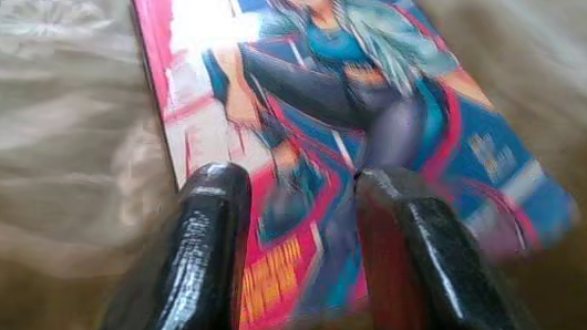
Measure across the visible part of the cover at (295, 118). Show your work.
Actual size: about 14.6 cm
Edge pixels: (172, 161), (457, 64)
Apparent size = sqrt((457 - 172)^2 + (161 - 64)^2) = 301 px
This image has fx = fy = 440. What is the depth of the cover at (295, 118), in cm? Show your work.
Distance from the camera = focal length * actual size / apparent size = 440 * 14.6 / 301 = 21.3 cm
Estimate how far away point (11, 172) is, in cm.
18.6
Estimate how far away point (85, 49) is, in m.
0.214
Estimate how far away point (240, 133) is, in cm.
19.0
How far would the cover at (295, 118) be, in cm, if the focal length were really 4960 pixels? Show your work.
Distance from the camera = focal length * actual size / apparent size = 4960 * 14.6 / 301 = 240.6 cm
